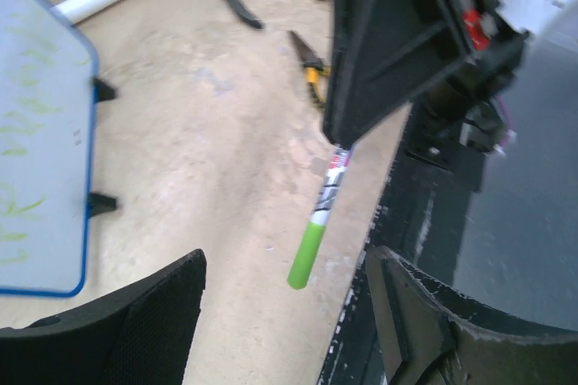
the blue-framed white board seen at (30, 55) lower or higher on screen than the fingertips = higher
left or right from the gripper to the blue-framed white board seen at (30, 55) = left
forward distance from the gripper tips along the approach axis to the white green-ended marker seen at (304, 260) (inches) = 1
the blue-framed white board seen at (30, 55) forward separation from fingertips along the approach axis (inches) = 9
